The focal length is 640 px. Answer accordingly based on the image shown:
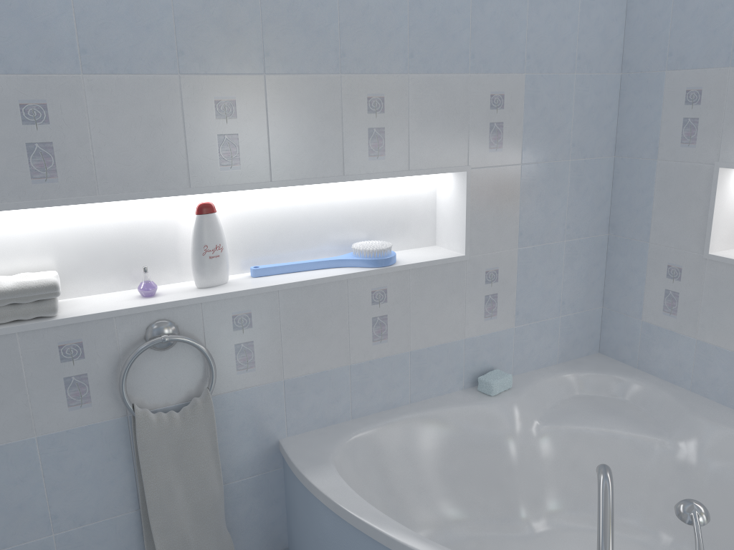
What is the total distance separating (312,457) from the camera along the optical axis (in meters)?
2.10

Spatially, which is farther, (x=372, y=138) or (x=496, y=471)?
(x=496, y=471)

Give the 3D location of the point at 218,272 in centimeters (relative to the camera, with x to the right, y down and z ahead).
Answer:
(-48, -1, 207)

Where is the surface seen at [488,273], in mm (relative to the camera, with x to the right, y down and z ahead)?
(477, -4, 2494)

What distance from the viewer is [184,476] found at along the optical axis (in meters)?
2.01

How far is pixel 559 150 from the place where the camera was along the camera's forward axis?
8.27 ft

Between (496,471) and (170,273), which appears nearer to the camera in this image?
(170,273)

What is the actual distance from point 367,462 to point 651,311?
4.36ft

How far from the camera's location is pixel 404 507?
230cm

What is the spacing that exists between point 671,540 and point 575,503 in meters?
0.34

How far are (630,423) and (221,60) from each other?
77.4 inches

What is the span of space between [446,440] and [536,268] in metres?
0.79

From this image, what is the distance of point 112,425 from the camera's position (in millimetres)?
1933

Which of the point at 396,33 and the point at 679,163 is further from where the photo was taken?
the point at 679,163

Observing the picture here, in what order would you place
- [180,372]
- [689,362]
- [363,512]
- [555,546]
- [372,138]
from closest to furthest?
[363,512] → [180,372] → [372,138] → [555,546] → [689,362]

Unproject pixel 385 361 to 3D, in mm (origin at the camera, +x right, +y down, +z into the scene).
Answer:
(70, 320, 2358)

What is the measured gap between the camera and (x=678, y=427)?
7.71 ft

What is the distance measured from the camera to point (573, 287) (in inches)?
108

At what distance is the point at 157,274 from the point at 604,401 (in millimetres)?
1835

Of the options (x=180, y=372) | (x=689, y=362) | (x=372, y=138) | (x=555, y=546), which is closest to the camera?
(x=180, y=372)

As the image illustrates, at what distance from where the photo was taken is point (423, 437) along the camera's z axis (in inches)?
93.6

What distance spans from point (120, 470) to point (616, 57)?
93.8 inches

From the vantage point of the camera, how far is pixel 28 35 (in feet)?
5.28
